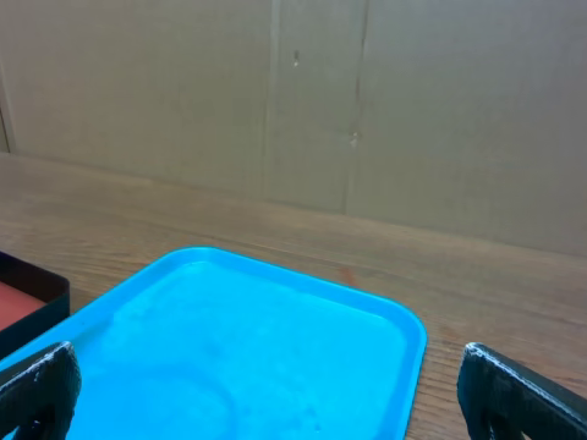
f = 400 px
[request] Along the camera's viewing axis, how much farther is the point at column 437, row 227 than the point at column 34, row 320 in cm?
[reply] Approx. 26.7 cm
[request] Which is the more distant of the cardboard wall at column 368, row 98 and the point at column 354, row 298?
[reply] The cardboard wall at column 368, row 98
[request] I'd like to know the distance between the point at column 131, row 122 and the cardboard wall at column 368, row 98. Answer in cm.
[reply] Approx. 45.2 cm
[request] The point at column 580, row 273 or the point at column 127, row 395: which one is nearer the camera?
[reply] The point at column 127, row 395
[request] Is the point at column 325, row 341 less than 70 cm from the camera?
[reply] Yep
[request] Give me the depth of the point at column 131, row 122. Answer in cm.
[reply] Approx. 74.1 cm
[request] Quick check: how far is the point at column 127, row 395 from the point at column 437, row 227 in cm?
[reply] Approx. 46.5 cm
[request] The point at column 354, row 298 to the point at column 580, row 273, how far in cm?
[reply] Approx. 29.7 cm
